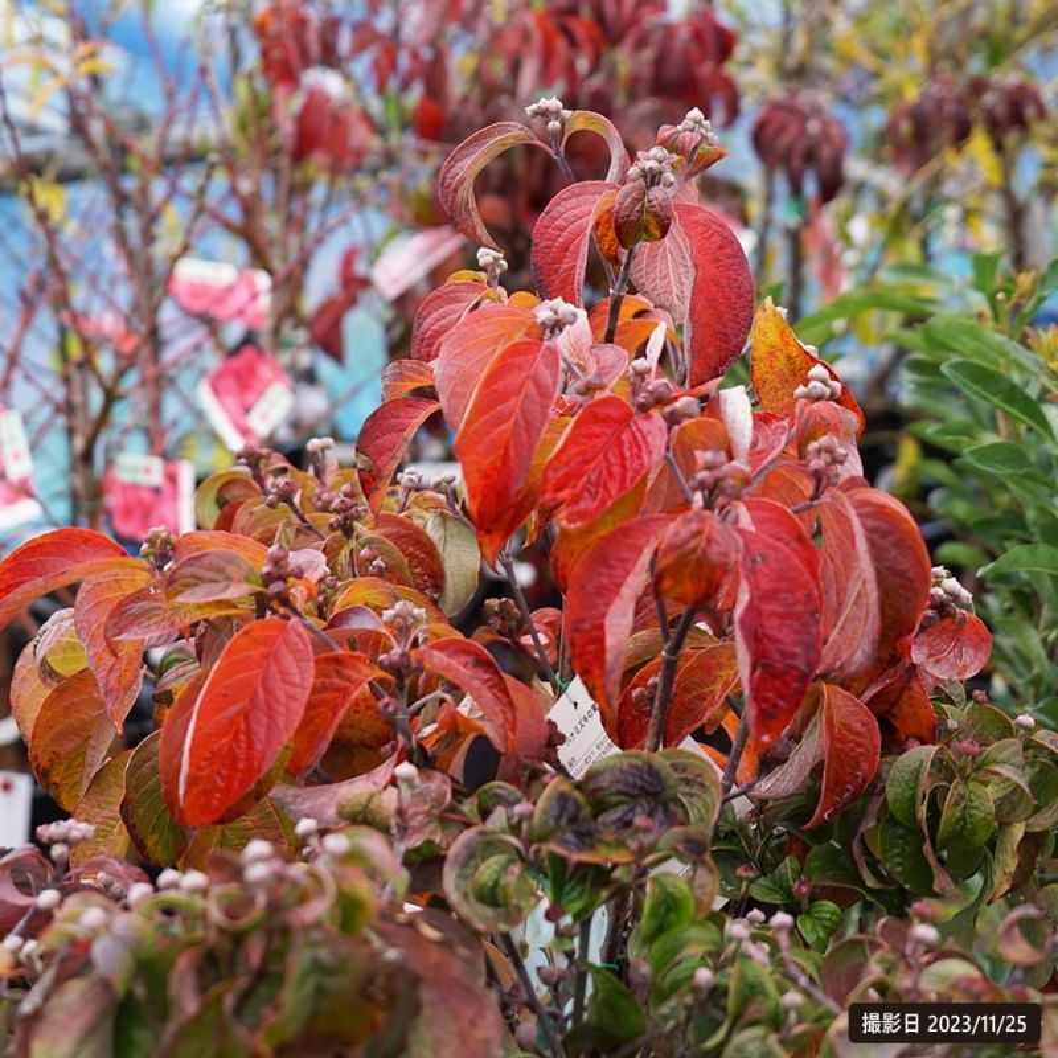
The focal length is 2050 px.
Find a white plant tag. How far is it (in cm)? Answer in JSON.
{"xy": [581, 730], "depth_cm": 83.7}
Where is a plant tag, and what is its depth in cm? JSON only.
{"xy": [246, 397], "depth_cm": 161.6}
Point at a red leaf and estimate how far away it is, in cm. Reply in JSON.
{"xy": [505, 438], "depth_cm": 75.2}
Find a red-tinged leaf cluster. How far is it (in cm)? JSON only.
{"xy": [960, 115], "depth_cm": 211.3}
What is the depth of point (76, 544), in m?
0.829
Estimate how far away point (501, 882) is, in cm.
71.3
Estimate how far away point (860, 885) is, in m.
0.846
